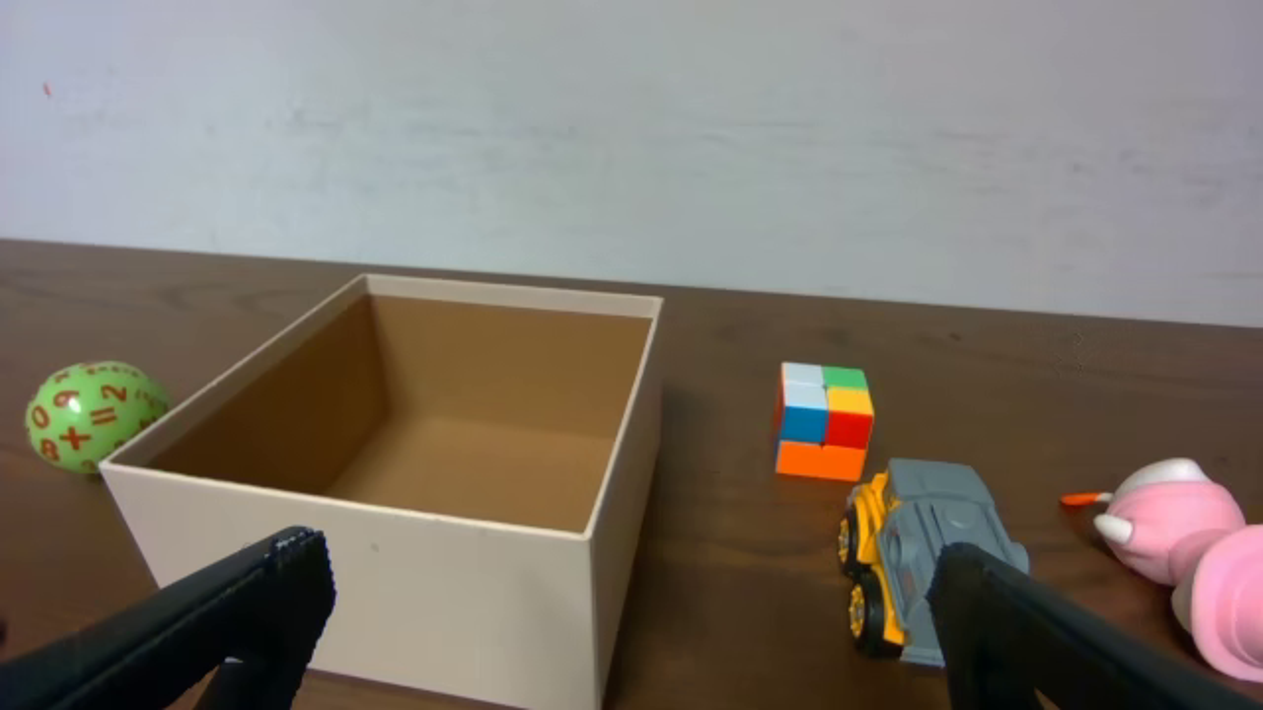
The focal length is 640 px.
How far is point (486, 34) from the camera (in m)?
0.529
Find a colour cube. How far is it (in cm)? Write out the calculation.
Position in the image: (821, 403)
Opposite edges: (819, 475), (830, 368)
Span in the image = √((830 - 819)² + (475 - 368)²) = 108 px
True span ≈ 6.4 cm
Distance from the camera = focal length · true span / span in the image = 640 · 6.4 / 108 = 37.9 cm
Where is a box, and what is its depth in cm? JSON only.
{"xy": [431, 426], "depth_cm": 42.1}
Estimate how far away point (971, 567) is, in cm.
8.6
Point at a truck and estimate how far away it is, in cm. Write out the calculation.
Position in the image: (922, 509)
Opposite edges: (851, 629), (981, 484)
Span in the image = √((981 - 851)² + (629 - 484)²) = 195 px
True span ≈ 8.4 cm
Distance from the camera = focal length · true span / span in the image = 640 · 8.4 / 195 = 27.6 cm
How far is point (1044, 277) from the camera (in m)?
0.543
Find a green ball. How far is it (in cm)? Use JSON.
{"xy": [99, 401], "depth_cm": 35.0}
